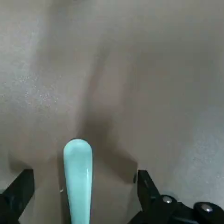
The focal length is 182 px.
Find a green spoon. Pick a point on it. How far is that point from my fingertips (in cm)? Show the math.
Where the fingertips would meet: at (86, 173), depth ≈ 15.6 cm
Green spoon: at (78, 179), depth ≈ 13.8 cm
Forward = object depth − fingertip depth = 13.8 − 15.6 = -1.8 cm
Right of the fingertips ≈ -0.5 cm
Down from the fingertips ≈ -0.1 cm
Total distance = √(forward² + right² + down²) = √((-1.8)² + (-0.5)² + (-0.1)²) = 1.9 cm
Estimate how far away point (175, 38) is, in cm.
12.6
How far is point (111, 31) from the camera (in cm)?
12.3
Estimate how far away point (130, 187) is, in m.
0.148
